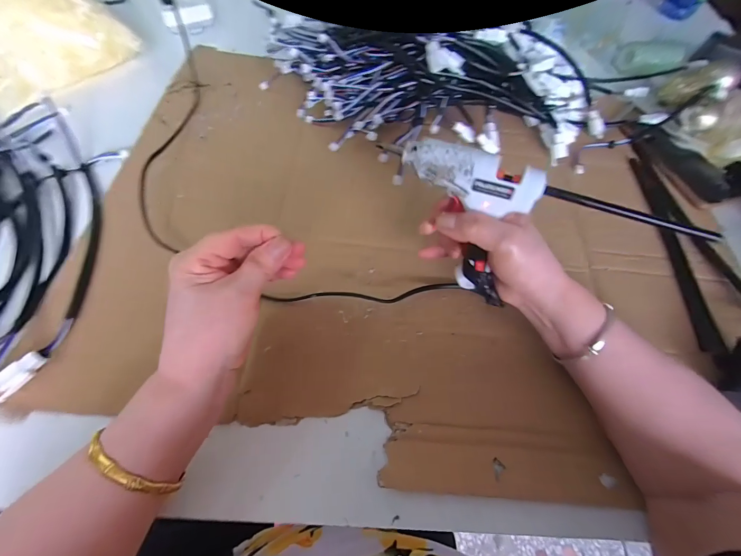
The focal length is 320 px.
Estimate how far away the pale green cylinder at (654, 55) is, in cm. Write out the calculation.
Endpoints: (612, 60), (687, 55)
True size ~ 12.8 cm
Apparent size = sqrt((687 - 612)**2 + (60 - 55)**2) = 75 px
Distance = focal length * true size / apparent size = 320 * 12.8 / 75 = 54.6 cm
